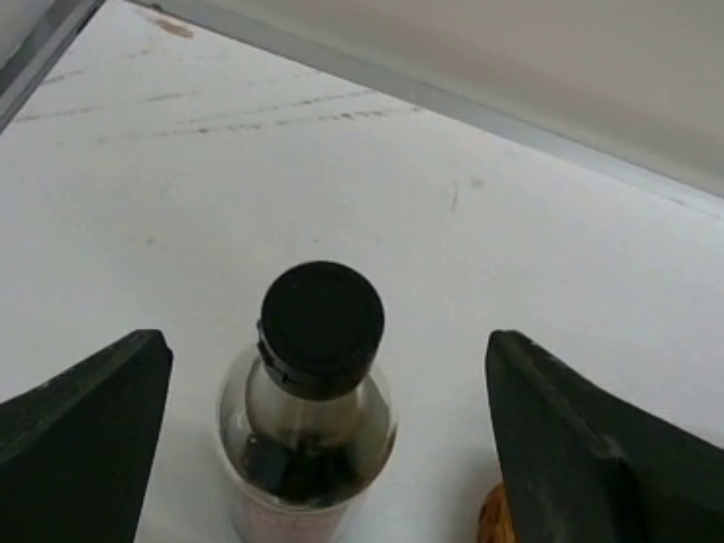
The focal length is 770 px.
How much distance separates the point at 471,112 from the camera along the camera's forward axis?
55.4 centimetres

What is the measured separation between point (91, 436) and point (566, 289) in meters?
0.42

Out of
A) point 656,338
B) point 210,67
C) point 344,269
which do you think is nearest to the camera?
point 344,269

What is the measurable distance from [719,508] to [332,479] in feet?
0.64

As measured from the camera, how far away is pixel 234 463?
0.846ft

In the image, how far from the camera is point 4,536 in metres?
0.08

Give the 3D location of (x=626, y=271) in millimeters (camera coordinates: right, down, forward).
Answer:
(174, 0, 504)

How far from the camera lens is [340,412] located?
8.56 inches

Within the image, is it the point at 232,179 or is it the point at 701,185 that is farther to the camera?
the point at 701,185

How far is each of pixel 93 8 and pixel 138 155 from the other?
142 mm

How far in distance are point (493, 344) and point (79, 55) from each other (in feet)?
1.56

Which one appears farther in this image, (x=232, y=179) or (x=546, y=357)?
(x=232, y=179)

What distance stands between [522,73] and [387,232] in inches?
6.23

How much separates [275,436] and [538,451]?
0.14m

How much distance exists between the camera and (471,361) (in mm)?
461

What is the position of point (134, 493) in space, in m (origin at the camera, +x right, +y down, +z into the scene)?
(-0.039, 0.038, 0.129)

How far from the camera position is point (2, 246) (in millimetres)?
458

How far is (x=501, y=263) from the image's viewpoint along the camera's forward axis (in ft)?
1.63

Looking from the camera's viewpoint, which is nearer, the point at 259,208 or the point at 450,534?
the point at 450,534

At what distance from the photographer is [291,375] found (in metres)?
0.19

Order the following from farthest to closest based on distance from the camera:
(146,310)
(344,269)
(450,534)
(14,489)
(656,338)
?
(656,338), (146,310), (450,534), (344,269), (14,489)

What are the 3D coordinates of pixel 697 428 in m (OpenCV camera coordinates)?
(0.201, 0.094, 0.460)

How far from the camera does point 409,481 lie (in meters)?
0.42
